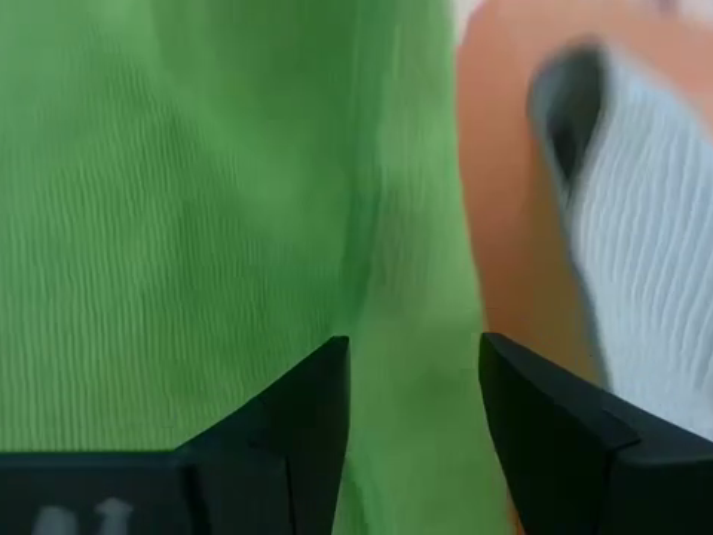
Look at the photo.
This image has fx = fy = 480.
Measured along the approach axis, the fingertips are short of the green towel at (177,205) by 6.7 cm.
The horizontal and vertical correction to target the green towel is 7.6 cm to the left and 2.0 cm up.
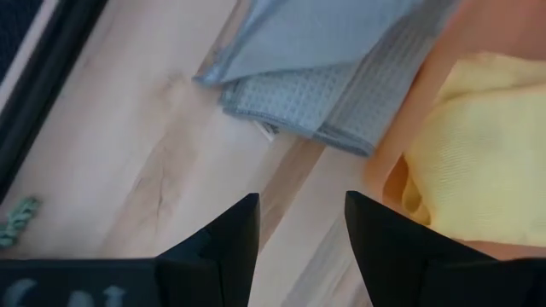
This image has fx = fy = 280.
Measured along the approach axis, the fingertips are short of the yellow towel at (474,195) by 8.1 cm.
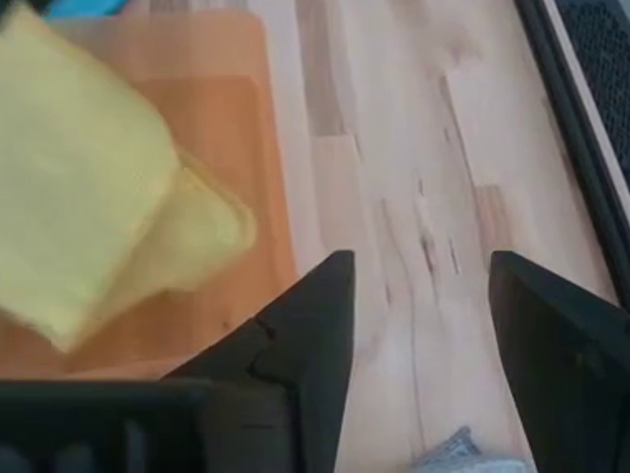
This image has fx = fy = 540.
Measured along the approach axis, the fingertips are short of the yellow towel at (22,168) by 11.1 cm.
